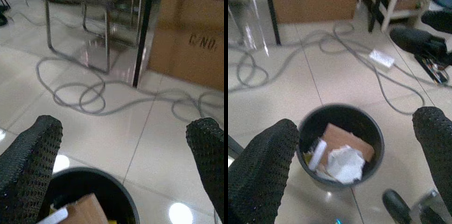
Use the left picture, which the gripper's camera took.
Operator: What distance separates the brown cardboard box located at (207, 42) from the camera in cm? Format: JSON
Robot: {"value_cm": 86.6}
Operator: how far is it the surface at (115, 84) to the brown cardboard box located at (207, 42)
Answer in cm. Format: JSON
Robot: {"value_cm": 48.3}
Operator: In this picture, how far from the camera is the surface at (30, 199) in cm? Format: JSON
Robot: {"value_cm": 6.8}
